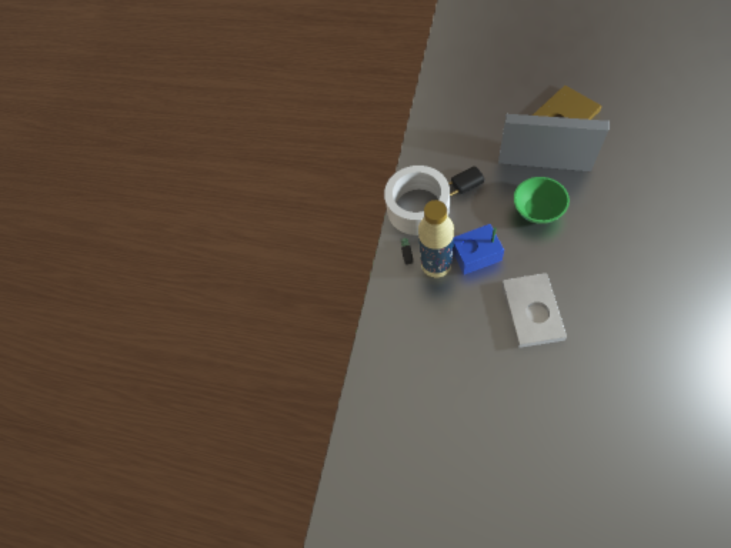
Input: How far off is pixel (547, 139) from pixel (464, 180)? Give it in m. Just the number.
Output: 0.14
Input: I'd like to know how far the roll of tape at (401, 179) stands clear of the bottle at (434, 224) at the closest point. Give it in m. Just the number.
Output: 0.03
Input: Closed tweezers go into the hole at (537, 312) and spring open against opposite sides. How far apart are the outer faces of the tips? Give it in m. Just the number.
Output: 0.03
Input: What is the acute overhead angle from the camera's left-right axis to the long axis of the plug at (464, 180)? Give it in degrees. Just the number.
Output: 27
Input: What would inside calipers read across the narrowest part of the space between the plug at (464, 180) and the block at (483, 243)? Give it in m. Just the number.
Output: 0.08
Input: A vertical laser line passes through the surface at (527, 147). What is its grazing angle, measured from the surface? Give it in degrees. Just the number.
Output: 0
